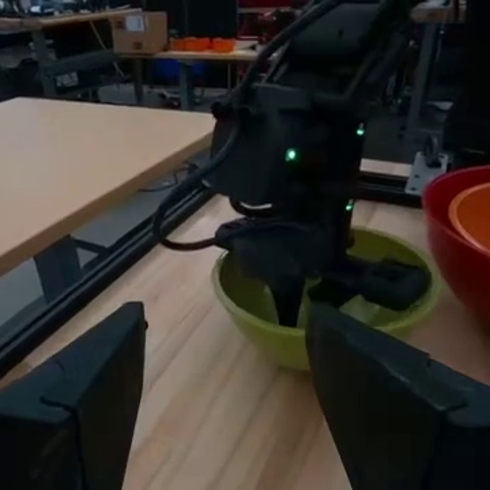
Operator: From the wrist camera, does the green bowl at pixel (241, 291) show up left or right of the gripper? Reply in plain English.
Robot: Right, no doubt.
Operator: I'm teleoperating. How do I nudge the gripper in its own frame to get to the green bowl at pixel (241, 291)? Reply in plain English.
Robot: You'd move 1.3 inches to the right, 4.9 inches down and 11.1 inches forward.
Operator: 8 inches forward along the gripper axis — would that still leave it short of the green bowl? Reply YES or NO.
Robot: YES
